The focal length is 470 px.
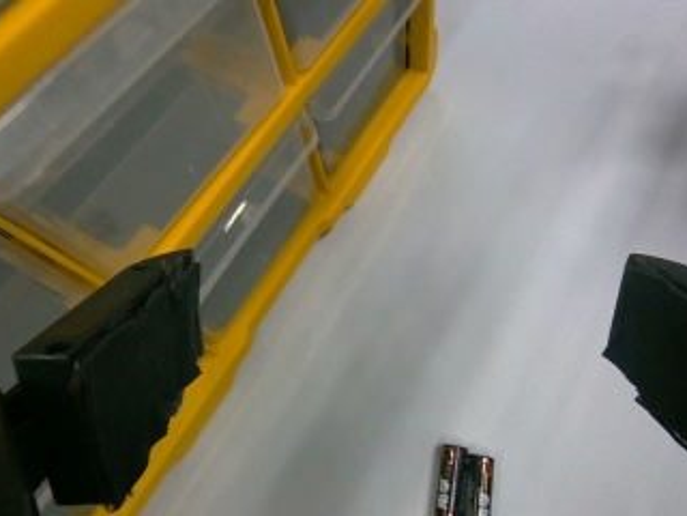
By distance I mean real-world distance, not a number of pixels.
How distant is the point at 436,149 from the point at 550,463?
21.6 centimetres

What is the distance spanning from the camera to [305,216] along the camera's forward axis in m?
0.299

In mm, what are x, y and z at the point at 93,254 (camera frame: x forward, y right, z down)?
(167, -88, -1)

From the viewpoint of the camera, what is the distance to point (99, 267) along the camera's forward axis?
173 millimetres

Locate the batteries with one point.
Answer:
[466, 480]

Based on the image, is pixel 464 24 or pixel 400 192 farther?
pixel 464 24

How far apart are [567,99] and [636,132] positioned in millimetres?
54

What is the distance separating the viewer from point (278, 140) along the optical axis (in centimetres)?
22.3

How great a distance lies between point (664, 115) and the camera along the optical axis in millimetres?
326

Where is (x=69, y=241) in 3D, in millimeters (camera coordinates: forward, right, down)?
(156, -90, -5)

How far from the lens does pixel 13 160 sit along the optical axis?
0.396 feet

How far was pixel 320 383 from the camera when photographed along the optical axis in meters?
0.281

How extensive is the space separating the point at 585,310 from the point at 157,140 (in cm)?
25.1

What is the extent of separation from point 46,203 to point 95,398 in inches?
4.02

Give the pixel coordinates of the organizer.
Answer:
[262,216]

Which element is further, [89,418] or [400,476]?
[400,476]

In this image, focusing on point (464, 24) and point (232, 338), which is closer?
point (232, 338)

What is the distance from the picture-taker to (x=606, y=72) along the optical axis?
0.347 metres

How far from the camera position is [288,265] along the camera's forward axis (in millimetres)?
290
